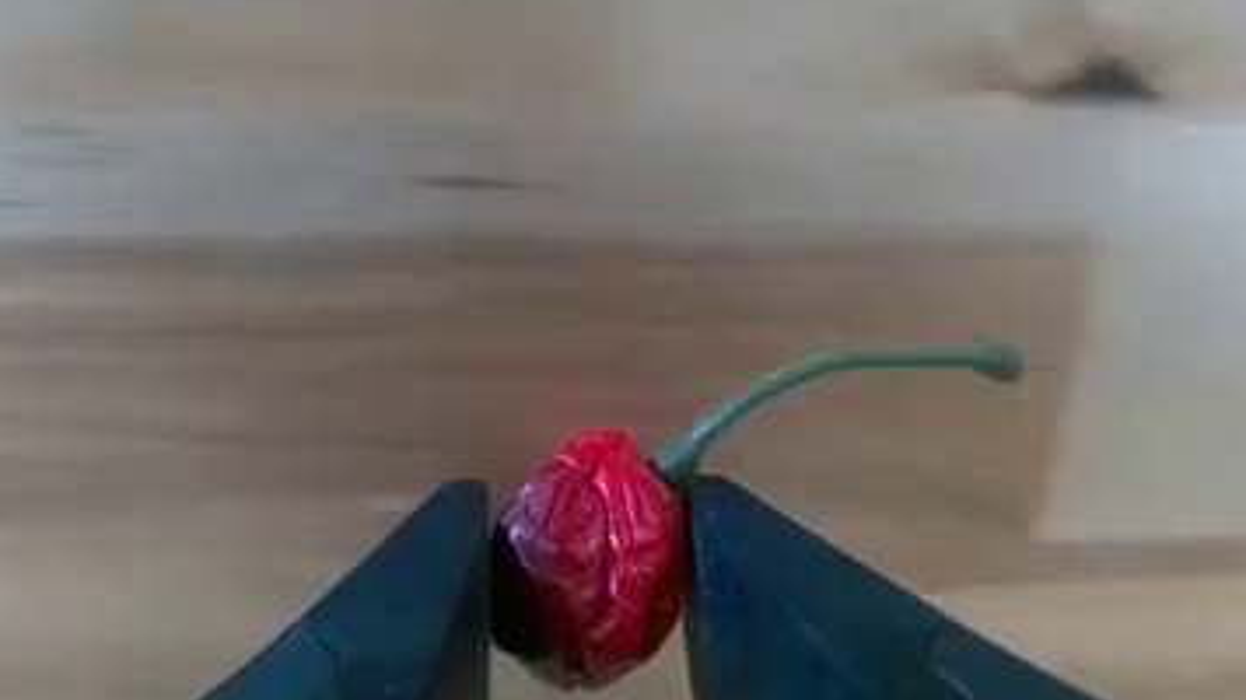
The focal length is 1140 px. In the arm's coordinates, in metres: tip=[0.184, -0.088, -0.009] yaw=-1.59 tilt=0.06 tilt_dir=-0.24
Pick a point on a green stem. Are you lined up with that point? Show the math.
Green stem: at (841, 362)
Where the gripper would land: (604, 527)
Offset right in the image ≈ 0.025 m
Offset up in the image ≈ 0.013 m
Image right, in the arm's axes = (cos(yaw), sin(yaw)) = (cos(-1.59), sin(-1.59)) = (-0.019, -1.000)
Image up, in the arm's axes = (-sin(yaw), cos(yaw)) = (1.000, -0.019)
Move = offset right × image right + offset up × image up = 0.025 × (-0.019, -1.000) + 0.013 × (1.000, -0.019) = (0.013, -0.025) m
New position = tip + move = (0.184, -0.088) + (0.013, -0.025) = (0.197, -0.113) m
Distance to move = √(0.013² + (-0.025)²) = 0.028 m
Lined up (within 0.02 m)? 0.028 ≥ 0.02, so no
